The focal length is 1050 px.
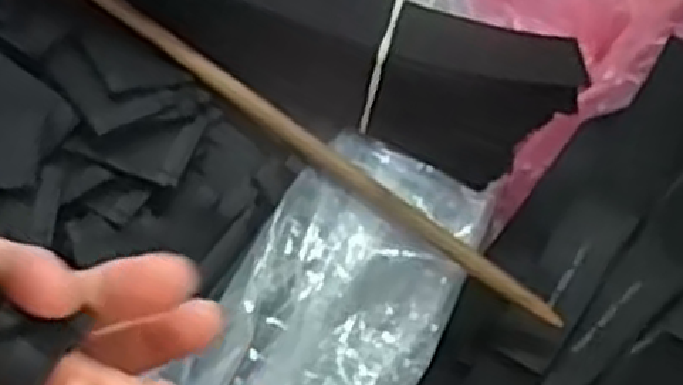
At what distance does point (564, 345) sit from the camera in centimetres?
59.8

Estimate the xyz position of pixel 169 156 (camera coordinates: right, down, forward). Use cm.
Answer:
(-9.4, -1.9, 56.9)

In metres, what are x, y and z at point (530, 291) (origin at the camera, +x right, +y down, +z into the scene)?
(0.101, 0.054, 0.578)

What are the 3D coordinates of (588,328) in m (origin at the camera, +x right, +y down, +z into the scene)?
(0.136, 0.076, 0.598)

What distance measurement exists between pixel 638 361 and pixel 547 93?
0.155 m

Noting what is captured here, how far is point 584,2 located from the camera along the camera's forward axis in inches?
25.04

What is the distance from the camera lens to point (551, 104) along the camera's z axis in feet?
1.890

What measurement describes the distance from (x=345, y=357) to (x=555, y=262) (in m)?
0.133

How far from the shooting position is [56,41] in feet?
1.937

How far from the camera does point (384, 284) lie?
0.578 metres

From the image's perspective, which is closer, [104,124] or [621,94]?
[104,124]

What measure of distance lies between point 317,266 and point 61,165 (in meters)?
0.150

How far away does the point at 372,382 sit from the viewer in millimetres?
562

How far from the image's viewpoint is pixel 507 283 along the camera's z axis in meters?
0.576

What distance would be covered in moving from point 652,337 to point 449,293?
112 millimetres

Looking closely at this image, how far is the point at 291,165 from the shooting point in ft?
1.952

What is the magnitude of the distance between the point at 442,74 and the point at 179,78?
14.6 cm

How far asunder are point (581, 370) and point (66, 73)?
333 millimetres

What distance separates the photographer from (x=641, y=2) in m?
0.649
